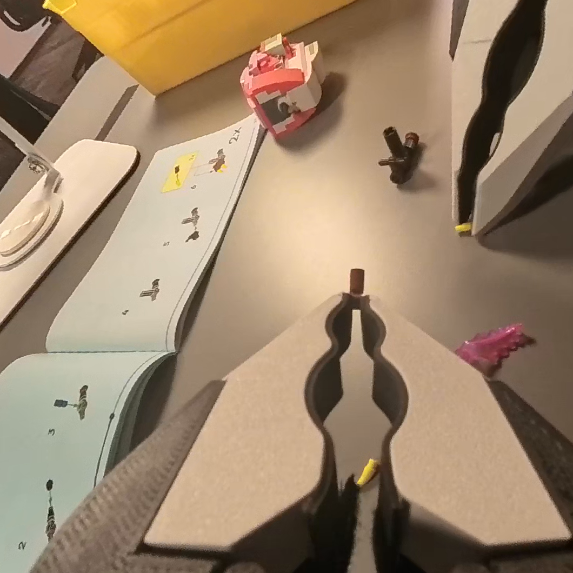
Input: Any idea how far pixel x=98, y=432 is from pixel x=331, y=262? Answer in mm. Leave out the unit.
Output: 145
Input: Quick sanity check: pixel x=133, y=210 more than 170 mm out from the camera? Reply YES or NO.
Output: YES
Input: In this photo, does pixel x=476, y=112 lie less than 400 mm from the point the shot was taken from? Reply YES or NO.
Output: YES
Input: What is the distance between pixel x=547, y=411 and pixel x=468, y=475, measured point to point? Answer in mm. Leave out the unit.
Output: 87
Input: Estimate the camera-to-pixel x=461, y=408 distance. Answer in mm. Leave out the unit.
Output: 81
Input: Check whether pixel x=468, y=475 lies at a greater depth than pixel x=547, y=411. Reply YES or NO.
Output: NO
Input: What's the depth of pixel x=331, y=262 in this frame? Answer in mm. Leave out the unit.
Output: 230
